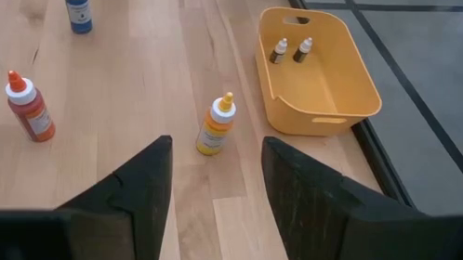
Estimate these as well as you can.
In a pixel editor, which arrow, right or left, would you hold to drag a marker placed on the yellow bottle at pixel (218,124) over to the orange bottle at pixel (25,98)?
=> left
If I'm facing the camera, should I look to my right or left of the orange bottle at pixel (25,98) to find the yellow bottle at pixel (218,124)?
=> left
